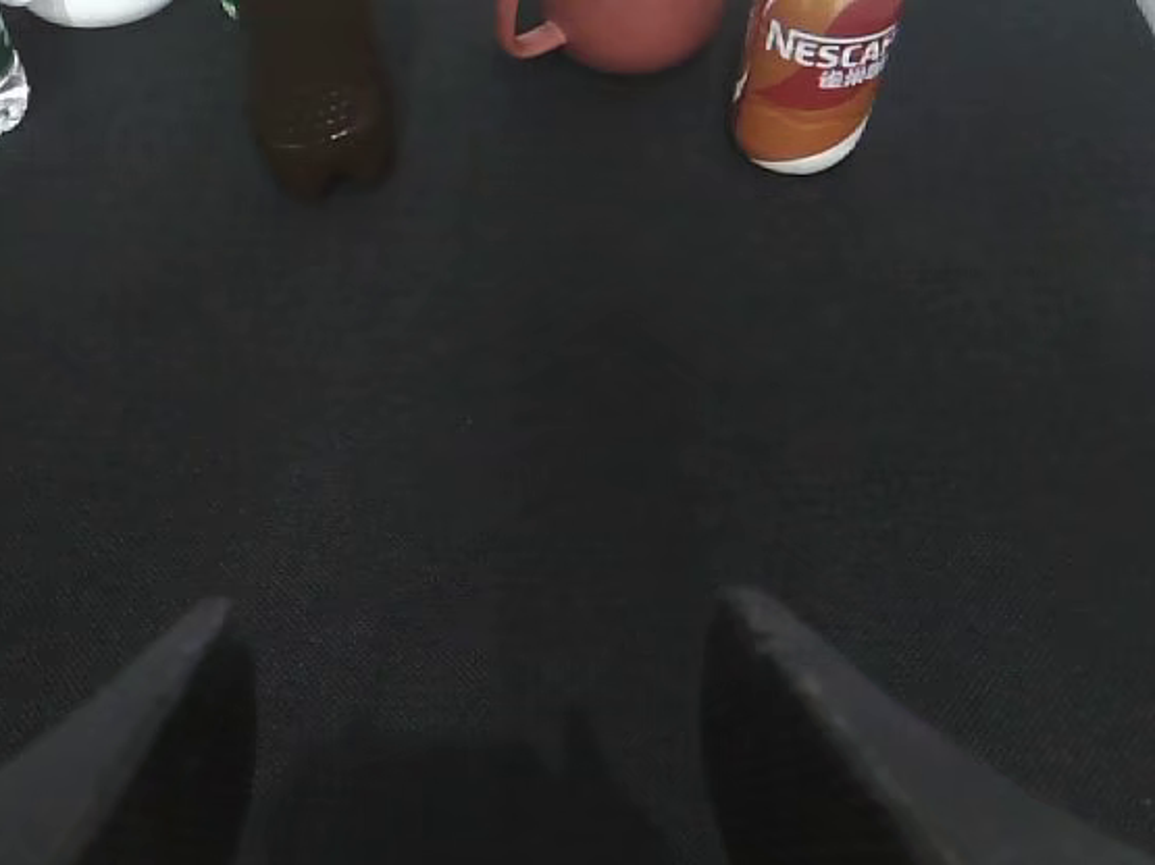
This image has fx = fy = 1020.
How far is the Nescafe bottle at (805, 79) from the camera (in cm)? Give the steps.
Real span ≈ 5.1 cm
Endpoints: (741, 66), (877, 94)
Span in the image = √((877 - 741)² + (94 - 66)²) = 139 px
Distance from the camera = focal length × real span / span in the image = 1020 × 5.1 / 139 = 37.4 cm
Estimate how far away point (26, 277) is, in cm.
37.4
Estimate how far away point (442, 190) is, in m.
0.40
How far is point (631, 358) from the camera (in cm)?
34.4
